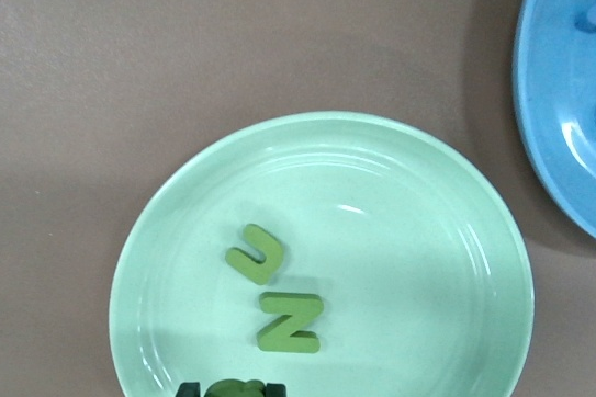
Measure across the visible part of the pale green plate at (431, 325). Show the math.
Real span: about 18.9 cm
Edge pixels: (124, 245), (533, 320)
Apparent span = sqrt((533 - 124)^2 + (320 - 245)^2) = 416 px
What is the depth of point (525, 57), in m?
0.175
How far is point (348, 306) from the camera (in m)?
0.219
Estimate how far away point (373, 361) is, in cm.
22.6
